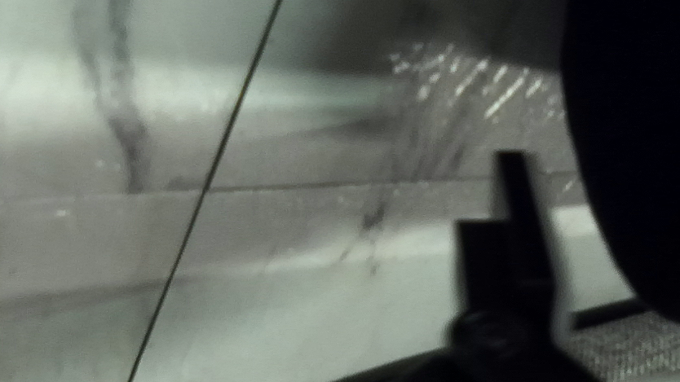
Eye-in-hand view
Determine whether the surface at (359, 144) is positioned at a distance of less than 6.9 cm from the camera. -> no
